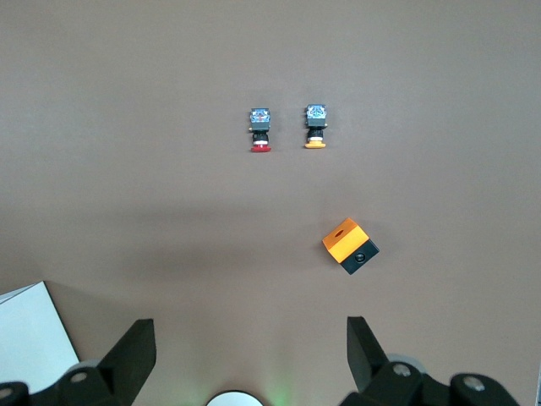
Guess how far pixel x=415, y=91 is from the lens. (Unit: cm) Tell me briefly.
In camera coordinates, pixel x=415, y=91 has a depth of 61.8 centimeters.
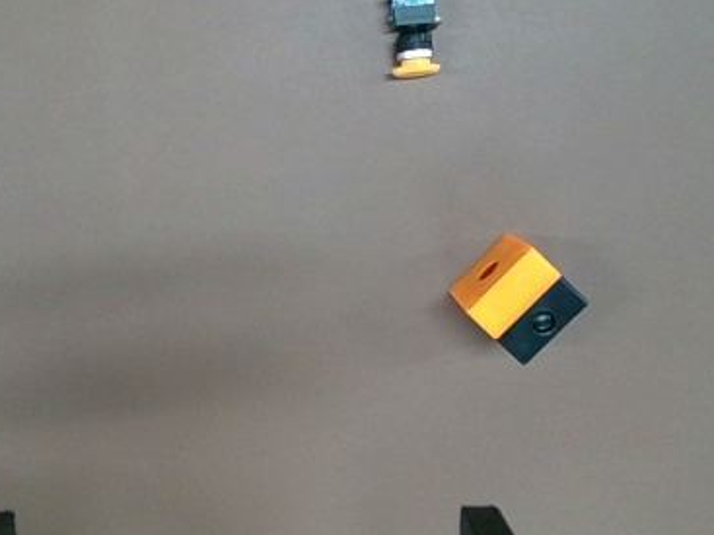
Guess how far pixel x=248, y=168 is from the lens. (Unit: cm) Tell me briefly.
In camera coordinates, pixel x=248, y=168 has a depth of 63.0 centimeters.
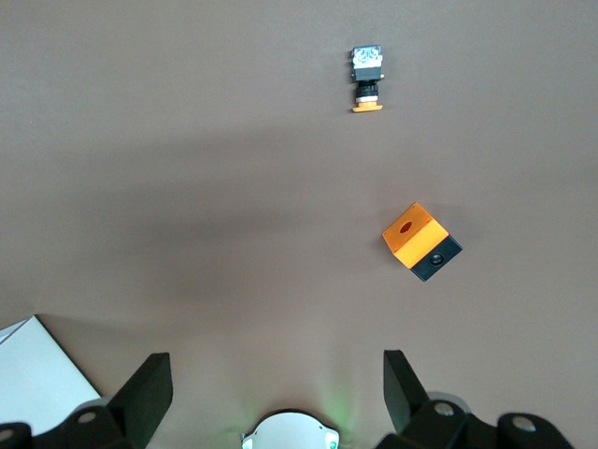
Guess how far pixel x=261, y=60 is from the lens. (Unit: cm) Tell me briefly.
In camera coordinates, pixel x=261, y=60 has a depth of 46.4 centimeters.
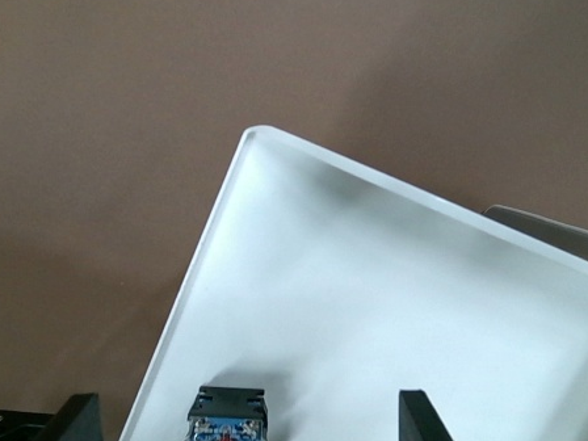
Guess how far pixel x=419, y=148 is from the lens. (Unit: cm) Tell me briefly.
In camera coordinates, pixel x=419, y=148 has a depth of 37.8 centimeters.
